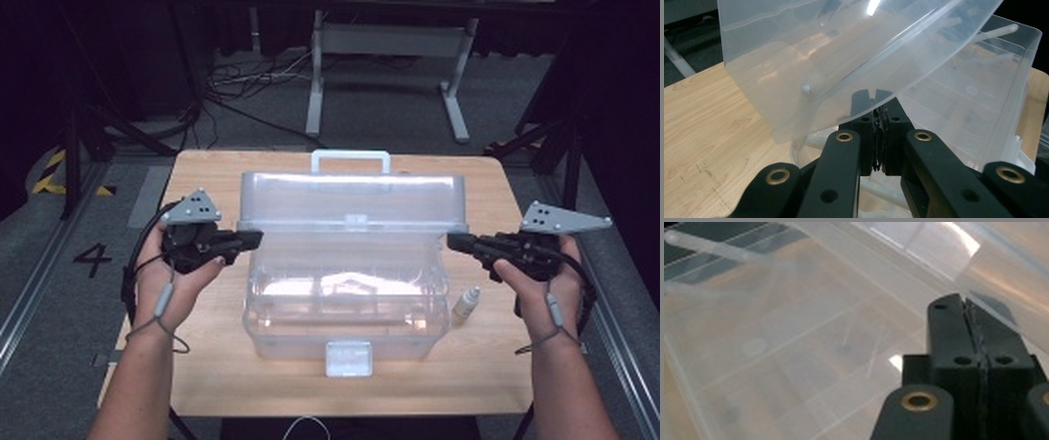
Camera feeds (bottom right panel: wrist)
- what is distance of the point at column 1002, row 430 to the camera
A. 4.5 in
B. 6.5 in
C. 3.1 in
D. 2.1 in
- C.
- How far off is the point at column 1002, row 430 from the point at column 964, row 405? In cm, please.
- 0.9 cm
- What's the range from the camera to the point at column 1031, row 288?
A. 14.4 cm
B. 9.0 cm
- B.
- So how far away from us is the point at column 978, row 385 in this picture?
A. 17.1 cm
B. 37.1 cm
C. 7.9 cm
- C.
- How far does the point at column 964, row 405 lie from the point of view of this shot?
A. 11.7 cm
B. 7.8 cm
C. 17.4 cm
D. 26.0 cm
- B.
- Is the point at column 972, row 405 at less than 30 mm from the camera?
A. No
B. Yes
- A.
